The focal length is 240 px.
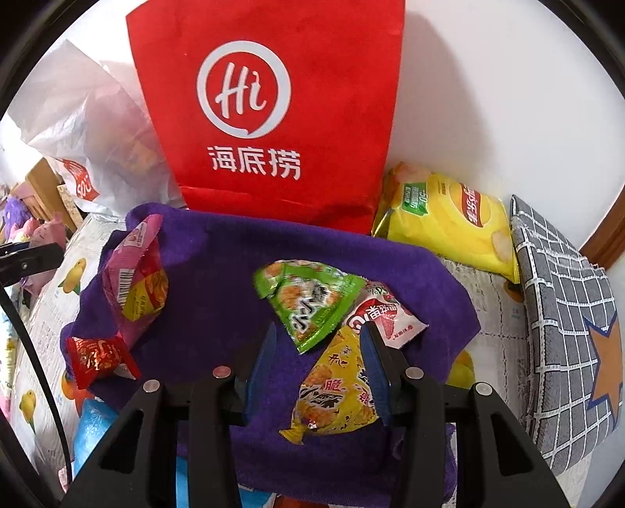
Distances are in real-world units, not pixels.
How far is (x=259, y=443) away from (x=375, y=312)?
0.438 ft

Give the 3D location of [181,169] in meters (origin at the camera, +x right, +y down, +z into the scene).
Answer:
(-0.147, -0.105, 0.216)

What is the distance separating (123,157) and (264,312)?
25.0 centimetres

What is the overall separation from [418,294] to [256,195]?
17.2cm

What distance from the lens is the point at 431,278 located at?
18.7 centimetres

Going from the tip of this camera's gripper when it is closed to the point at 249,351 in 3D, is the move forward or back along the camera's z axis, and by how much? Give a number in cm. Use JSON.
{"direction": "back", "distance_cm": 4.1}

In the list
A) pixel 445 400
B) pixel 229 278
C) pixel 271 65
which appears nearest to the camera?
pixel 445 400

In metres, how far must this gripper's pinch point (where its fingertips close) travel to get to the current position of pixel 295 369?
0.061

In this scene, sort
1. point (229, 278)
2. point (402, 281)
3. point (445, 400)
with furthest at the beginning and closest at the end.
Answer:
point (229, 278), point (402, 281), point (445, 400)

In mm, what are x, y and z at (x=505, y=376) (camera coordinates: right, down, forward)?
(177, 104, 156)

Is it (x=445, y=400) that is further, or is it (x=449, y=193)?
(x=449, y=193)

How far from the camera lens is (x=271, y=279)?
0.166 m

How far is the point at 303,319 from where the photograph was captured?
0.170 m

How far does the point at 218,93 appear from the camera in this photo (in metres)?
0.140

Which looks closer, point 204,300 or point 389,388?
point 389,388

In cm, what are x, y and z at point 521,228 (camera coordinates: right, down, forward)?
(22.5, -4.2, 19.2)

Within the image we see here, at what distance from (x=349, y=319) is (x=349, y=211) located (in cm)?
9.2

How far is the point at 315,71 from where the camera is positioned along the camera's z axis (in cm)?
11.5

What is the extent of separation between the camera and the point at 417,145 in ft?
0.813

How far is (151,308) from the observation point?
165mm

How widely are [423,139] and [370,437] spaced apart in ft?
0.998

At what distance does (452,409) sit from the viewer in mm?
61

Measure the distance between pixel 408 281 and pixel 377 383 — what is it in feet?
0.424

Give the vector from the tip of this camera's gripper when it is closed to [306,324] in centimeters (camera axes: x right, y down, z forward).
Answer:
(-0.9, 0.6, 4.2)

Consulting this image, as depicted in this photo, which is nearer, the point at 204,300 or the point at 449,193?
the point at 204,300

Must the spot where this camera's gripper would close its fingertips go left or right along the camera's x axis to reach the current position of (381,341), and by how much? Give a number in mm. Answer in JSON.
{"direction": "right", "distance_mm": 26}

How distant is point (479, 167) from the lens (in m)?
0.239
